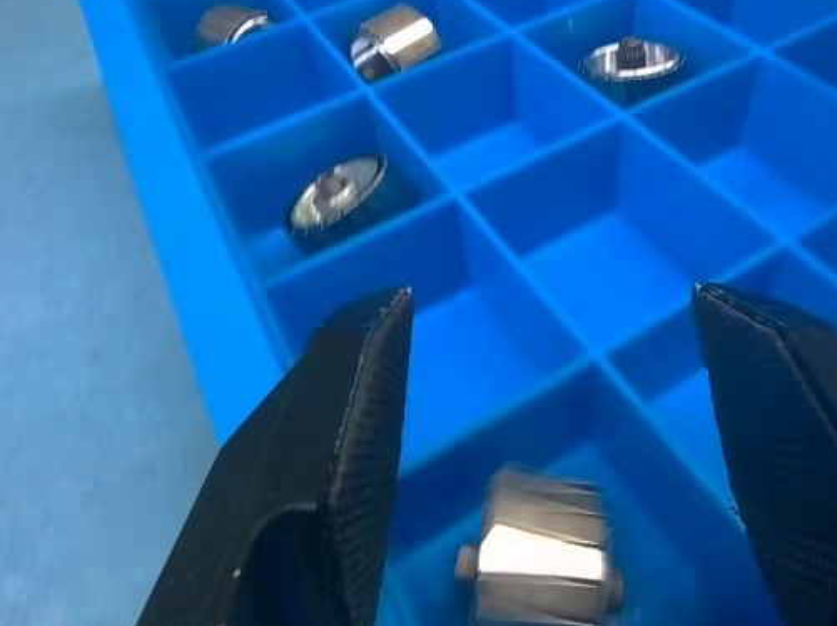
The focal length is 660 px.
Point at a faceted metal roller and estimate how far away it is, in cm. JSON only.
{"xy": [542, 573], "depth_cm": 10.9}
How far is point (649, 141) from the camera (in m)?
0.171
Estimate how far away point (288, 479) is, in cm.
6.2
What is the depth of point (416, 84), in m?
0.205
